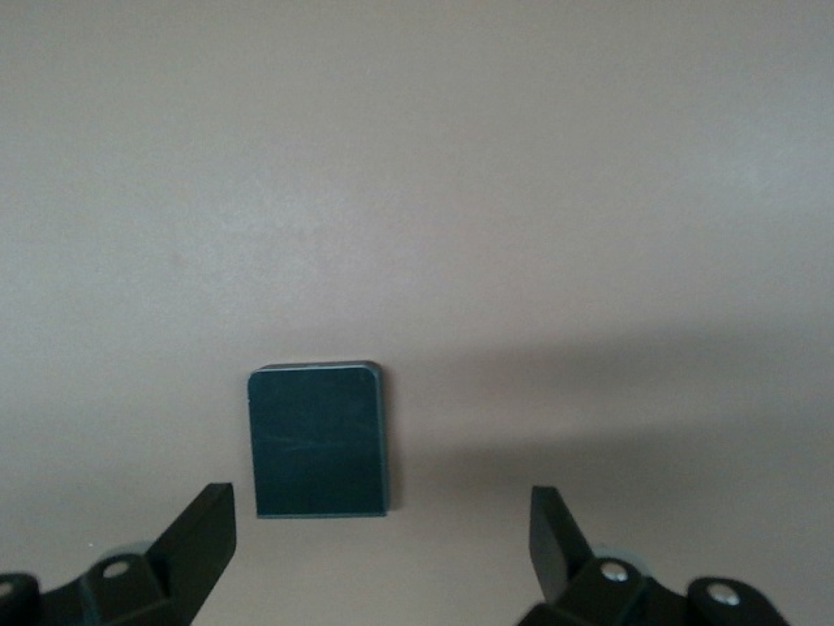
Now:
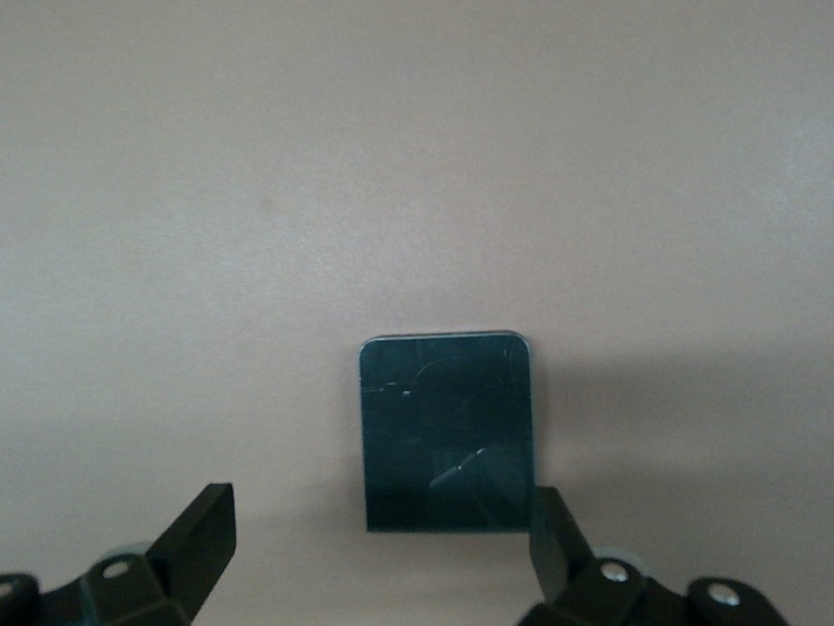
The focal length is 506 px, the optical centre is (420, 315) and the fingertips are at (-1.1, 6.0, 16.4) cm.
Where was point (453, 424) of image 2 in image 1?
[323, 434]
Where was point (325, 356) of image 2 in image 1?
[225, 380]
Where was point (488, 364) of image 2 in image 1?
[346, 389]
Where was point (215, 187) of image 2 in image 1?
[134, 244]
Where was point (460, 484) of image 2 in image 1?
[330, 479]
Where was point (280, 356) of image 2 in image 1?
[190, 380]
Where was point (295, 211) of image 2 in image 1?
[199, 265]
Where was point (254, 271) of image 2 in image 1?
[167, 313]
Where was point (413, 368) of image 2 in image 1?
[290, 392]
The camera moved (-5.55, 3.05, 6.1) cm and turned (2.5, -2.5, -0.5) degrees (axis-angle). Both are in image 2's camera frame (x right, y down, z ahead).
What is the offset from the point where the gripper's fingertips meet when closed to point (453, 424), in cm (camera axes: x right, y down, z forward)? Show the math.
Match in image 1: (323, 434)
Lens distortion: small
Corrected for the turn = (323, 434) rotated by (-2.5, 2.5, 0.5) degrees = (344, 456)
Shift in x = 344 - 453 = -109 px
Pixels from centre = 344 - 420 = -76 px
Depth = (focal length * move right - pixels from centre * move ahead) / shift = (506 * (-5.55) - (-76) * 6.1) / (-109) = (-2808.3 - (-463.6)) / (-109) = -2344.7 / (-109) = 21.5 cm
Right of the camera = (x - centre x) * depth / focal length = (453 - 420) * 21.5 / 506 = 1.4 cm
Down from the camera = (y - centre y) * depth / focal length = (424 - 315) * 21.5 / 506 = 4.6 cm
From the fingertips = (right, down, depth) - fingertips = (1.4, 4.6, 21.5) - (-1.1, 6.0, 16.4) = (2.5, -1.4, 5.1) cm
Is that point where the fingertips would close? no
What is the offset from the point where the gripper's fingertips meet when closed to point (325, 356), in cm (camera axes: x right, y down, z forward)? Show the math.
Match in image 1: (225, 380)
Lens distortion: small
Corrected for the turn = (225, 380) rotated by (-2.5, 2.5, 0.5) degrees = (248, 400)
Shift in x = 248 - 325 = -77 px
Pixels from centre = 248 - 420 = -172 px
Depth = (focal length * move right - pixels from centre * move ahead) / shift = (506 * (-5.55) - (-172) * 6.1) / (-77) = (-2808.3 - (-1049.2)) / (-77) = -1759.1 / (-77) = 22.8 cm
Right of the camera = (x - centre x) * depth / focal length = (325 - 420) * 22.8 / 506 = -4.3 cm
Down from the camera = (y - centre y) * depth / focal length = (356 - 315) * 22.8 / 506 = 1.8 cm
From the fingertips = (right, down, depth) - fingertips = (-4.3, 1.8, 22.8) - (-1.1, 6.0, 16.4) = (-3.2, -4.2, 6.4) cm
Is that point where the fingertips would close? no
